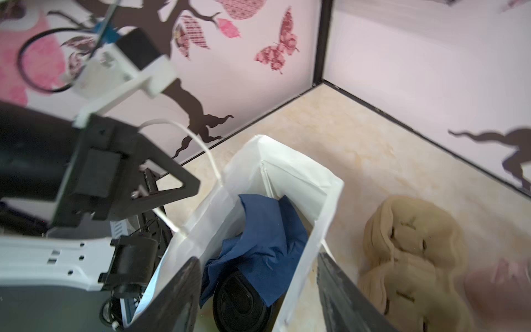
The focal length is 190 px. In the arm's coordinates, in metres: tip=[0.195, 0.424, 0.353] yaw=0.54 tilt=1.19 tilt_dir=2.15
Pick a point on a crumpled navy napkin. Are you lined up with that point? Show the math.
Crumpled navy napkin: pixel (267, 230)
Spot straight below the gripper: (280, 317)
Error right in the picture: about -0.006 m
Error up in the picture: about 0.074 m
Picture right, in the arm's axes = (cos(yaw), sin(yaw)) = (cos(0.54), sin(0.54)) = (0.858, 0.514)
Picture up, in the arm's axes = (-sin(yaw), cos(yaw)) = (-0.514, 0.858)
Move = error right * picture right + error up * picture up = -0.006 * (0.858, 0.514) + 0.074 * (-0.514, 0.858) = (-0.043, 0.060) m
New position = tip + move = (0.195, 0.424) + (-0.043, 0.060) = (0.152, 0.484) m
Distance to move = sqrt((-0.043)^2 + 0.060^2) = 0.074 m
Lined up (within 0.02 m)? 0.074 >= 0.02, so no
